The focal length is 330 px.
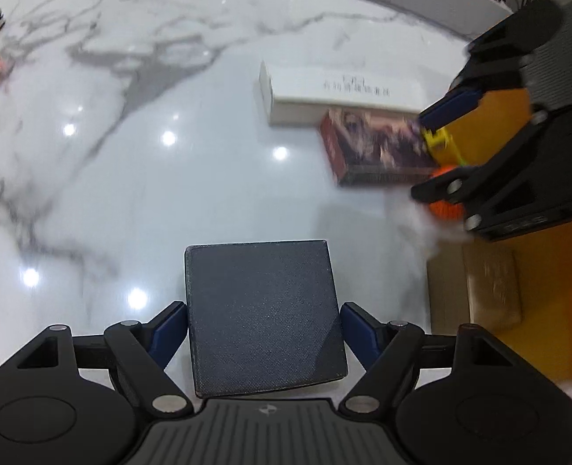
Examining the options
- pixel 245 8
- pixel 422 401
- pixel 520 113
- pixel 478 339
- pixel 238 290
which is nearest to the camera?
pixel 422 401

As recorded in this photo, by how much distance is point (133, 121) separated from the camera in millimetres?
220

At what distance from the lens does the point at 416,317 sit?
0.688 feet

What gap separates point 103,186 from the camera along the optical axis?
195 millimetres

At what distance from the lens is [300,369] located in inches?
5.06

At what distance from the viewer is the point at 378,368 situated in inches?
2.96

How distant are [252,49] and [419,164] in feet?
0.623

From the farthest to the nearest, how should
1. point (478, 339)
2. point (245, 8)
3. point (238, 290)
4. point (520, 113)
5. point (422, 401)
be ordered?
point (245, 8), point (520, 113), point (238, 290), point (478, 339), point (422, 401)

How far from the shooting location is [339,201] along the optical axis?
232 millimetres

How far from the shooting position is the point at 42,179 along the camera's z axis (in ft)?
0.605

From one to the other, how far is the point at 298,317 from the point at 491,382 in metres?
0.089

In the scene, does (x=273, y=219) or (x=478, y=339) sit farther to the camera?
(x=273, y=219)

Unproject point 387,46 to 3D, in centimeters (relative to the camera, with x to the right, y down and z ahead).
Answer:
(12.9, -23.1, 34.6)

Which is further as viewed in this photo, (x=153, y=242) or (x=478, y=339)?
(x=153, y=242)

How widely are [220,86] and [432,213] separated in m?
0.204

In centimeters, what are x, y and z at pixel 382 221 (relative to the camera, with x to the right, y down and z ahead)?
(7.1, -0.8, 23.5)

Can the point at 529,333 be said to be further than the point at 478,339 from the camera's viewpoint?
Yes

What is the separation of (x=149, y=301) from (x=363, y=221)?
152 mm

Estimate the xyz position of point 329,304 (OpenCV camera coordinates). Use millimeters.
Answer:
(20, 32, 145)

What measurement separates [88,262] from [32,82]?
8.01 inches

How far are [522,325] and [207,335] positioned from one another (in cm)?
20.9

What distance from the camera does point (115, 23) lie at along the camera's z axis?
26.5 centimetres

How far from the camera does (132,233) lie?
0.614 feet
